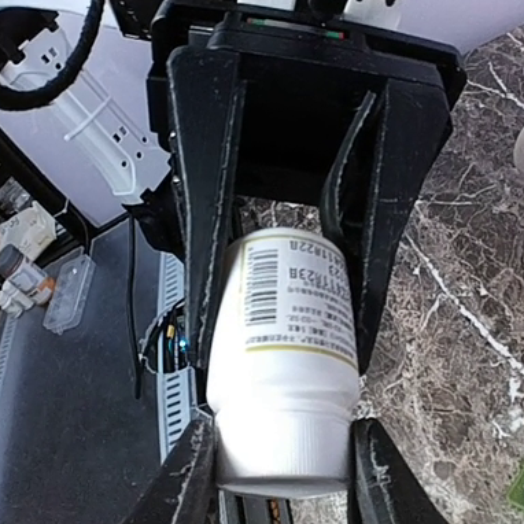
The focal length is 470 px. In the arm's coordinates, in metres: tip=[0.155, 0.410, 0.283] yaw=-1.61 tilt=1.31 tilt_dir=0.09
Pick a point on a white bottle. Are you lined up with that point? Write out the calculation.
White bottle: at (281, 338)
Spot straight below the gripper: (283, 439)
Gap right in the picture ≈ 0.008 m
Gap up in the picture ≈ 0.014 m
Picture right, in the arm's axes = (cos(yaw), sin(yaw)) = (cos(-1.61), sin(-1.61)) = (-0.039, -0.999)
Picture up, in the arm's axes = (-sin(yaw), cos(yaw)) = (0.999, -0.039)
Move = gap right × picture right + gap up × picture up = 0.008 × (-0.039, -0.999) + 0.014 × (0.999, -0.039) = (0.014, -0.009) m
New position = tip + move = (0.155, 0.410) + (0.014, -0.009) = (0.169, 0.401) m
Distance to move = √(0.014² + (-0.009)²) = 0.017 m
Lined up (within 0.02 m)? 0.017 < 0.02, so yes
